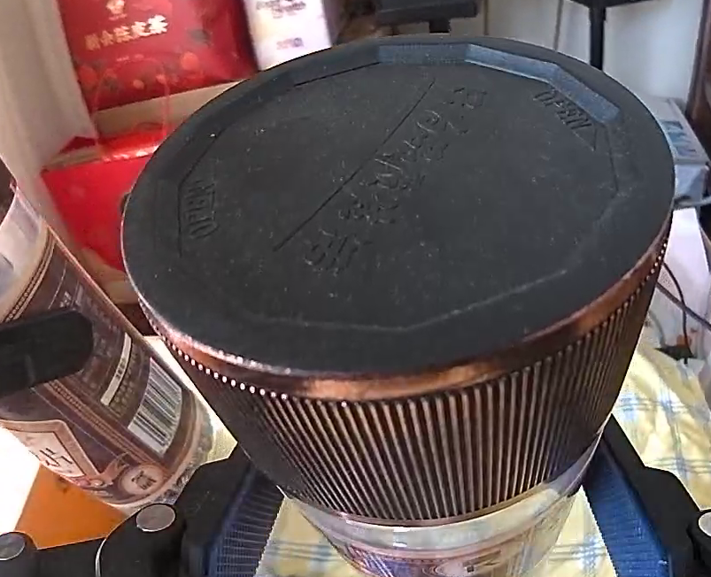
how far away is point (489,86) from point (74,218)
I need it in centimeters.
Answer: around 70 centimeters
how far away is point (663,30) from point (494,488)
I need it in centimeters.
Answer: around 98 centimeters
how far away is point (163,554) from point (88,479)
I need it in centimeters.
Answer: around 10 centimeters
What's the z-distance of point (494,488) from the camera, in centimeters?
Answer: around 7 centimeters
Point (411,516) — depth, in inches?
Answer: around 3 inches
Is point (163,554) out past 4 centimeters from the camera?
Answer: yes
